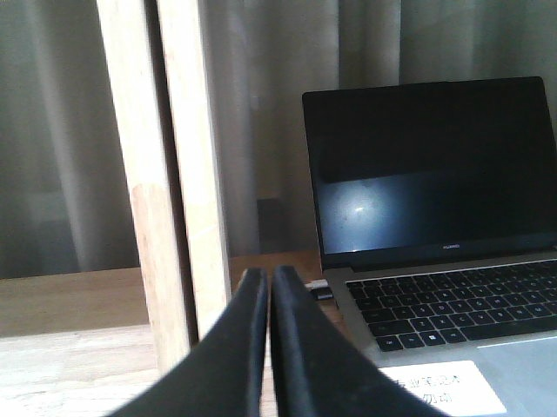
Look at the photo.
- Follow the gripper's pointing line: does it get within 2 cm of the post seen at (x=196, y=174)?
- Nope.
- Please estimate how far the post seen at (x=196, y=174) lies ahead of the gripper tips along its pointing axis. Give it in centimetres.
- ~10.4 cm.
